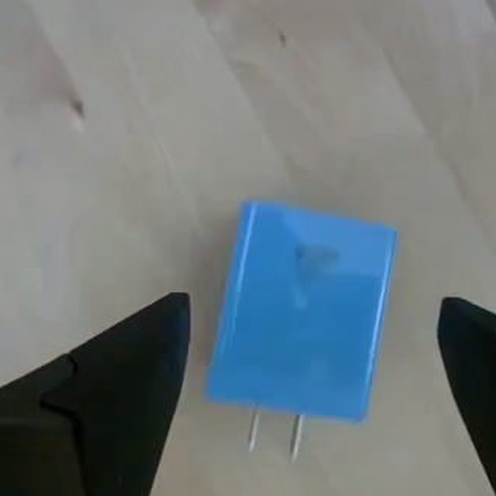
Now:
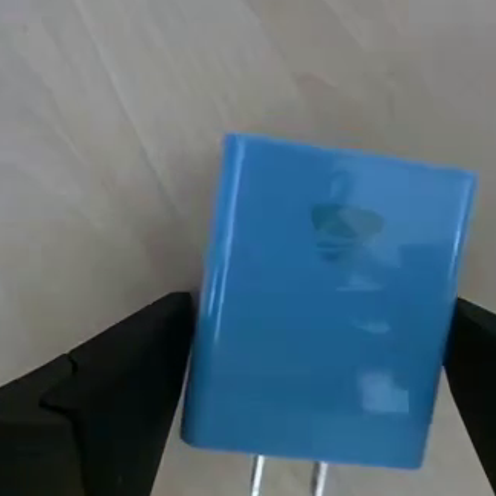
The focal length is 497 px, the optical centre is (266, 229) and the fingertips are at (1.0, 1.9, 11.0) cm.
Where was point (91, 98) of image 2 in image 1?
[152, 174]
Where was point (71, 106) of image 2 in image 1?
[139, 178]
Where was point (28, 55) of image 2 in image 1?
[112, 144]
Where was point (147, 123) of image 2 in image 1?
[190, 192]
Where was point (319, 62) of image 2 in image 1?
[301, 153]
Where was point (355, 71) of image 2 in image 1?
[324, 160]
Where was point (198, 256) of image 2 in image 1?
[218, 281]
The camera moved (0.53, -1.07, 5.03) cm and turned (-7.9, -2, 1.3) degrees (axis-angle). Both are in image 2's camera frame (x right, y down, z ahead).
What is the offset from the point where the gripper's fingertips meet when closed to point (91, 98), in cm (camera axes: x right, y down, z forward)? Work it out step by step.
In image 1: (152, 174)
Lens distortion: small
Corrected for the turn = (152, 174) rotated by (7.9, 2, -1.3) degrees = (166, 106)
Parallax in x = 166 - 91 = 75 px
Pixels from centre = 166 - 266 = -100 px
Depth = (focal length * move right - pixels from centre * move ahead) / parallax = (497 * 0.53 - (-100) * 5.03) / 75 = (263.41 - (-503)) / 75 = 766.41 / 75 = 10.2 cm
Right of the camera = (x - centre x) * depth / focal length = (91 - 266) * 10.2 / 497 = -3.6 cm
Down from the camera = (y - centre y) * depth / focal length = (98 - 229) * 10.2 / 497 = -2.7 cm
Offset = (right, down, depth) - fingertips = (-3.6, -2.7, 10.2) - (1.0, 1.9, 11.0) = (-4.6, -4.6, -0.8) cm
If I closed now, would that point be between the fingertips? no
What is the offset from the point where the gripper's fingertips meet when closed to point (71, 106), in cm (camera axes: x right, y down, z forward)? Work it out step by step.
In image 1: (139, 178)
Lens distortion: small
Corrected for the turn = (139, 178) rotated by (7.9, 2, -1.3) degrees = (153, 111)
Parallax in x = 153 - 71 = 82 px
Pixels from centre = 153 - 266 = -113 px
Depth = (focal length * move right - pixels from centre * move ahead) / parallax = (497 * 0.53 - (-113) * 5.03) / 82 = (263.41 - (-568.39)) / 82 = 831.8 / 82 = 10.1 cm
Right of the camera = (x - centre x) * depth / focal length = (71 - 266) * 10.1 / 497 = -4.0 cm
Down from the camera = (y - centre y) * depth / focal length = (106 - 229) * 10.1 / 497 = -2.5 cm
Offset = (right, down, depth) - fingertips = (-4.0, -2.5, 10.1) - (1.0, 1.9, 11.0) = (-5.0, -4.4, -0.9) cm
If I closed now, would that point be between the fingertips? no
